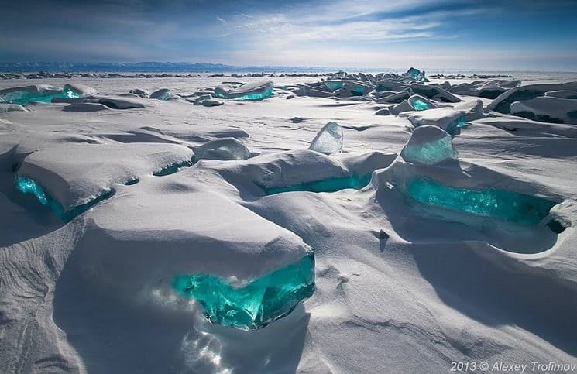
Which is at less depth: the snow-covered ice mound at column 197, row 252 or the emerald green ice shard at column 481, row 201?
The snow-covered ice mound.

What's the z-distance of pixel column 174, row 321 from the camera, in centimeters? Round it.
Roughly 141 cm from the viewpoint.

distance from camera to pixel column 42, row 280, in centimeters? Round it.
The depth is 152 cm.

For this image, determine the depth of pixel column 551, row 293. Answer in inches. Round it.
Close to 61 in.

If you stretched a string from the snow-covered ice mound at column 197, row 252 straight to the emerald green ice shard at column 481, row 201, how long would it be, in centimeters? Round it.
Around 168 cm.

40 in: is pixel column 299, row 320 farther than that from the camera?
yep

